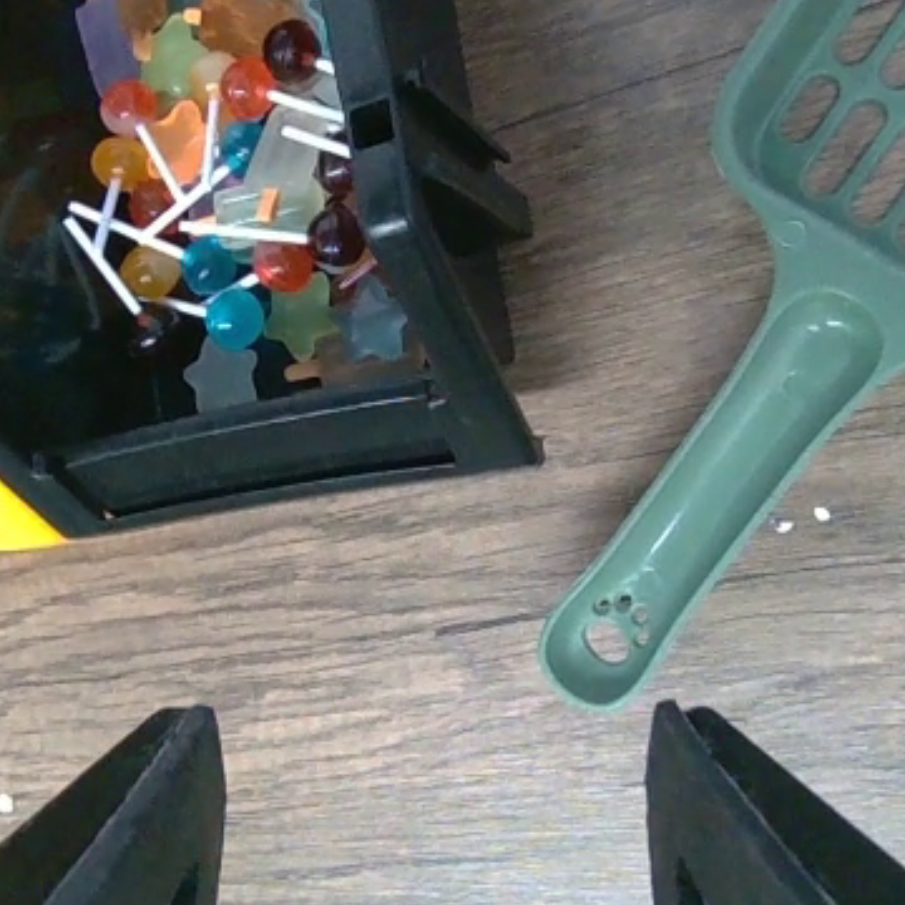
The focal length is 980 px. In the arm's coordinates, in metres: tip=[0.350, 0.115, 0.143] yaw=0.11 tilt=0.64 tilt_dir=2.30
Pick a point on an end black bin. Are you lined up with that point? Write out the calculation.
End black bin: at (400, 187)
Where the gripper would land if it went straight down: (651, 621)
Gap right in the image ≈ -0.026 m
Gap up in the image ≈ 0.074 m
Image right, in the arm's axes = (cos(yaw), sin(yaw)) = (cos(0.11), sin(0.11)) = (0.994, 0.110)
Image up, in the arm's axes = (-sin(yaw), cos(yaw)) = (-0.110, 0.994)
Move = gap right · image right + gap up · image up = -0.026 · (0.994, 0.110) + 0.074 · (-0.110, 0.994) = (-0.034, 0.071) m
Target = tip + move = (0.350, 0.115) + (-0.034, 0.071) = (0.316, 0.186) m
Distance to move = √((-0.034)² + 0.071²) = 0.079 m
Lined up (within 0.02 m)? 0.079 ≥ 0.02, so no
